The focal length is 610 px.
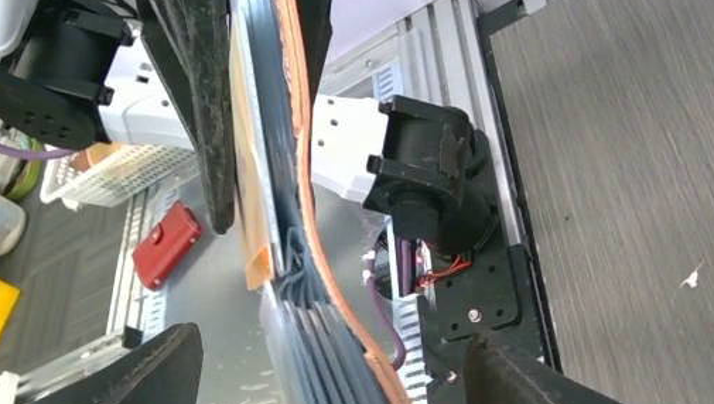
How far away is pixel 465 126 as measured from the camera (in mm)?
464

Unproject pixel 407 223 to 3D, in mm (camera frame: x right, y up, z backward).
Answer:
(38, -17, -460)

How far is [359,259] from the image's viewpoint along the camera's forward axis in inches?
24.01

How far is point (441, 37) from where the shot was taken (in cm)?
69.6

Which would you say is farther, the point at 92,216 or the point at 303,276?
the point at 92,216

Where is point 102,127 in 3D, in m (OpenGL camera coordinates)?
(-0.175, 0.050, -0.420)

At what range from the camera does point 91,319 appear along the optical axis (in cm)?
244.5

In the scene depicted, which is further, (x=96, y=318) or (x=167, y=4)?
(x=96, y=318)

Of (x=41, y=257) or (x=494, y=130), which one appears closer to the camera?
(x=494, y=130)

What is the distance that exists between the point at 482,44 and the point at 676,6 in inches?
7.45

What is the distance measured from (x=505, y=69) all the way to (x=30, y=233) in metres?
3.266

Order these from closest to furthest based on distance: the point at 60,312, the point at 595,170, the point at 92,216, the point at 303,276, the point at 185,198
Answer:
the point at 303,276 → the point at 595,170 → the point at 185,198 → the point at 60,312 → the point at 92,216

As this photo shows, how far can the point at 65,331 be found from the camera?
2.541 m

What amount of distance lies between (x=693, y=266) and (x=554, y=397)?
387 mm

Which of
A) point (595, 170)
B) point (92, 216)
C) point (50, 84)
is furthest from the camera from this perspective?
point (92, 216)

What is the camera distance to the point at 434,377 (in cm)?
49.2

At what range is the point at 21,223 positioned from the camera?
3319 millimetres

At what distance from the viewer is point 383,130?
444 mm

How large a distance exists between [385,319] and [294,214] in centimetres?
43.8

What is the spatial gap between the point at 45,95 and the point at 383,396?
0.370 metres

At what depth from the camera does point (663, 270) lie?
17.07 inches

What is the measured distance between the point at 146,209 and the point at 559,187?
2.028ft

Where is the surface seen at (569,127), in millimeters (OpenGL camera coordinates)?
(182, 63, -540)
